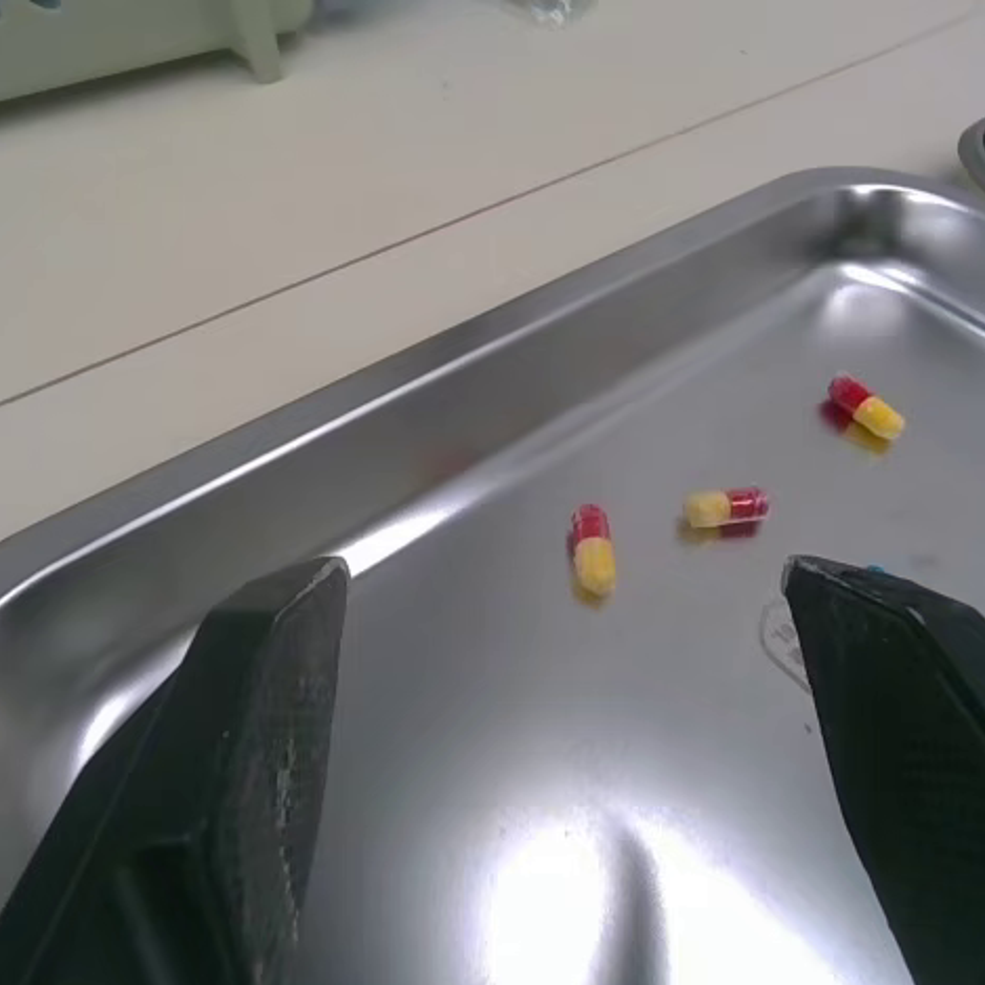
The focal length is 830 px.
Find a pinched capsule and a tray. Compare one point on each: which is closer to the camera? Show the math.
Pinched capsule: at (849, 393), depth ≈ 20.8 cm
Tray: at (578, 797), depth ≈ 13.9 cm
Comparison: 13.9 < 20.8
Answer: tray
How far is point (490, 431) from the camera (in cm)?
18.6
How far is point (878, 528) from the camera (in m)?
0.186
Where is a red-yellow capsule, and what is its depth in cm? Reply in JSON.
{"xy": [593, 555], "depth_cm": 17.0}
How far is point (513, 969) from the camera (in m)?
0.121
